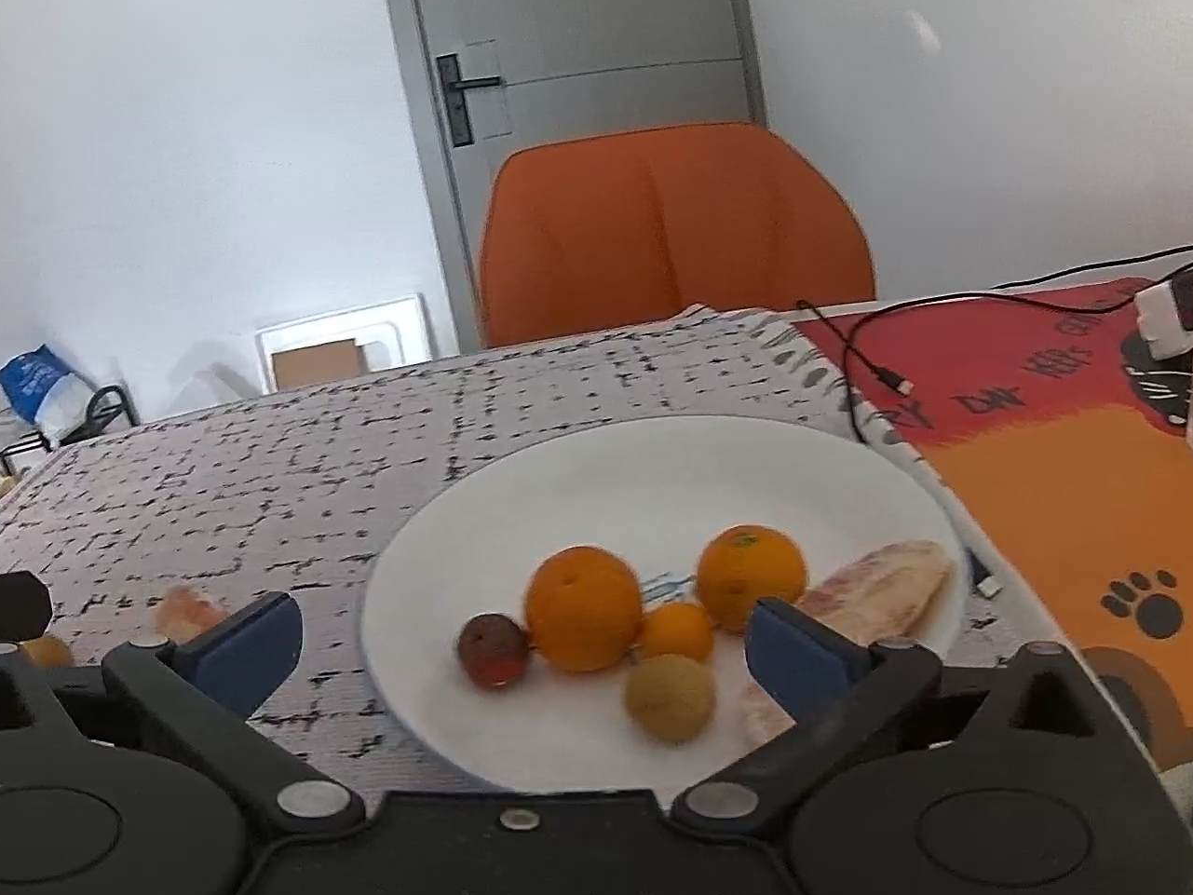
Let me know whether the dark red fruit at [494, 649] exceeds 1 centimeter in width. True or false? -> true
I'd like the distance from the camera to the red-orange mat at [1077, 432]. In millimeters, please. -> 302 millimeters
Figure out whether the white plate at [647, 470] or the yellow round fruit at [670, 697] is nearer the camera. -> the yellow round fruit
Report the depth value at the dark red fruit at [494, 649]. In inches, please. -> 8.5 inches
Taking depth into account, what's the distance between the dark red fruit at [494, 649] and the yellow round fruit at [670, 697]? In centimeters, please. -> 6.0 centimeters
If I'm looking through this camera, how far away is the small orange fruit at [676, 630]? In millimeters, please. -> 207 millimeters
